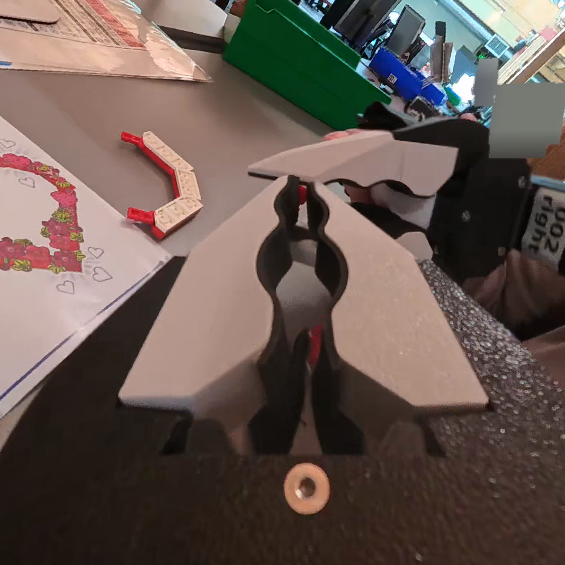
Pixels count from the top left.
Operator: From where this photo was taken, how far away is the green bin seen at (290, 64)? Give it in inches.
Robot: 21.4 in
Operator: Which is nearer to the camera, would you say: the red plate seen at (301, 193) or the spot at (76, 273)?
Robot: the red plate seen at (301, 193)
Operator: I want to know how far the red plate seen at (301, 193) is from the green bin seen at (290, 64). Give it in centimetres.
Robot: 51.5 cm
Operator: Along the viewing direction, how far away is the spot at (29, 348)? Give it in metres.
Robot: 0.180 m
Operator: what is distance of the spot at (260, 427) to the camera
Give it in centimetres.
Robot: 22.8 cm
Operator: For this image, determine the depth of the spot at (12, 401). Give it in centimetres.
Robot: 16.7 cm
